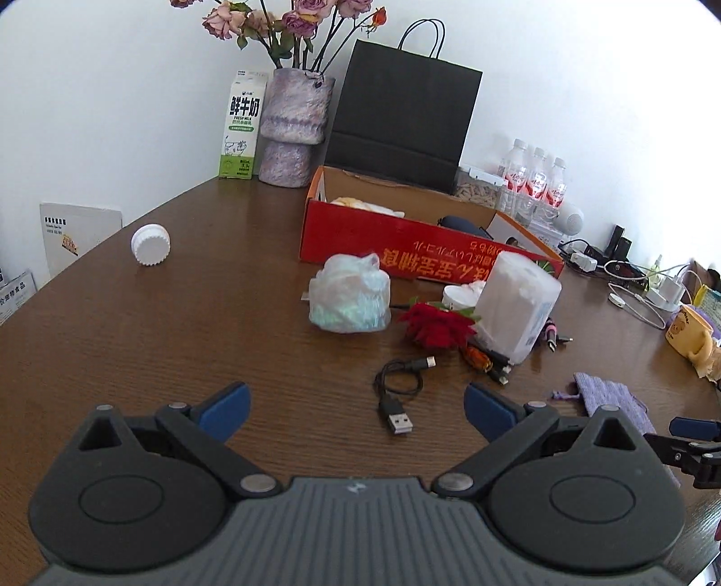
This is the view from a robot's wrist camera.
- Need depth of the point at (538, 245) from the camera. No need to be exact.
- about 0.43 m
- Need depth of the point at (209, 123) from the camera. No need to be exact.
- about 0.66 m
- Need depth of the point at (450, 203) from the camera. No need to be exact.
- about 0.55 m
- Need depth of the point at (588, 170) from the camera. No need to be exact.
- about 0.68 m
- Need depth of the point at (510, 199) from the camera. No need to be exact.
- about 0.62 m
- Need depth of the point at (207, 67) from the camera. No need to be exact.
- about 0.58 m
